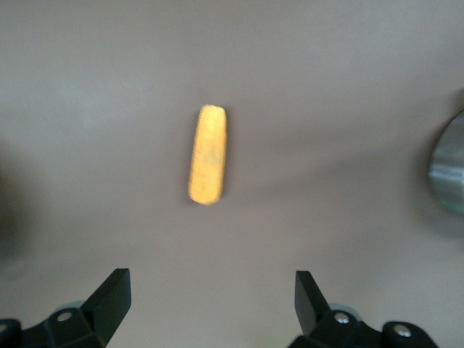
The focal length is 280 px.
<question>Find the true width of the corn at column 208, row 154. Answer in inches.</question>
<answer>~2.1 inches</answer>
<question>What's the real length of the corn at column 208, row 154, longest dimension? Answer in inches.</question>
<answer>~6.1 inches</answer>
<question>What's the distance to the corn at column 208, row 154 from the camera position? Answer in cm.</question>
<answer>~43.2 centimetres</answer>
